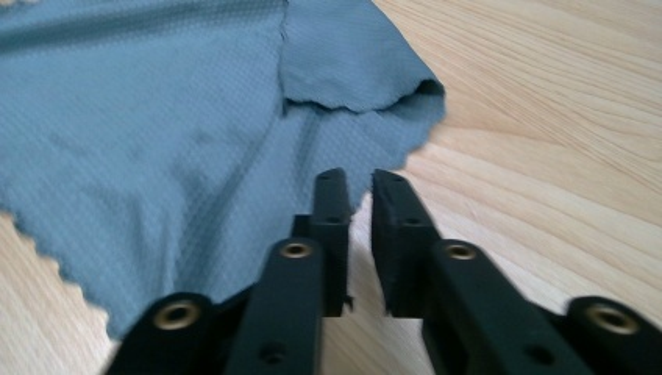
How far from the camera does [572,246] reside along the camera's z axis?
0.120 meters

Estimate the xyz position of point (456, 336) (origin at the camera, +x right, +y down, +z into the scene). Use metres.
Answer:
(0.024, 0.028, 0.064)

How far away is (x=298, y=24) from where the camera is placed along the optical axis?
173mm

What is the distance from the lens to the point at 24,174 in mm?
122

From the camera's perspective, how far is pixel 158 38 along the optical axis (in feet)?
0.585

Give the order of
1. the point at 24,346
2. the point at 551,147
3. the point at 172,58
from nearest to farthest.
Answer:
the point at 24,346 < the point at 551,147 < the point at 172,58

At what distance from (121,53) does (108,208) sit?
10.8 cm

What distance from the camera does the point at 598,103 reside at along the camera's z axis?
6.14 inches

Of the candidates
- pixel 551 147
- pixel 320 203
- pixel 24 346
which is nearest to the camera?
pixel 320 203

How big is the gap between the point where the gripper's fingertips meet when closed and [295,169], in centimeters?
2.4

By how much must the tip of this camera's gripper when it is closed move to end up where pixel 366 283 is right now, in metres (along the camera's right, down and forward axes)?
(0.003, 0.026, 0.001)

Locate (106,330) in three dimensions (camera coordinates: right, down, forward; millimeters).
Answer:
(-68, 44, 103)

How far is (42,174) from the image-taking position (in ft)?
0.397

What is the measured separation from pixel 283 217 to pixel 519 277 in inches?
3.21

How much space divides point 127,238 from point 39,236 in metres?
0.033

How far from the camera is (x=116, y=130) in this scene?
138mm

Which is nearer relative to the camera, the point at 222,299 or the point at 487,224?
the point at 222,299

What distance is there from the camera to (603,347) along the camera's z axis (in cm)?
5.1

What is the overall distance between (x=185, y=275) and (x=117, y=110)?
95 mm

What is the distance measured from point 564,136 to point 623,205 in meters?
0.035

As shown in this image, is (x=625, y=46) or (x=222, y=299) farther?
(x=625, y=46)

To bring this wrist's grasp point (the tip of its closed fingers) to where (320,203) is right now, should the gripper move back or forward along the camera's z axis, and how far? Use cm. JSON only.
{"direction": "back", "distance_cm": 3.1}

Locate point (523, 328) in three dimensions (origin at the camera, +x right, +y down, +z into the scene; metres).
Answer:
(0.029, 0.021, 0.050)

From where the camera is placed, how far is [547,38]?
0.594 ft

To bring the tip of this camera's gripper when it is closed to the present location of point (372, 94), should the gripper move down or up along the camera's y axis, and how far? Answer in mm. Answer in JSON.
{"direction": "up", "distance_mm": 47}

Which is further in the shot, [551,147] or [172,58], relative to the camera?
[172,58]
